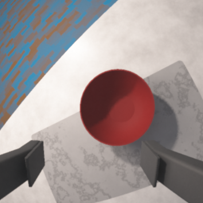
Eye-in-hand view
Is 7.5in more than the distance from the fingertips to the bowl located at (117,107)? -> no
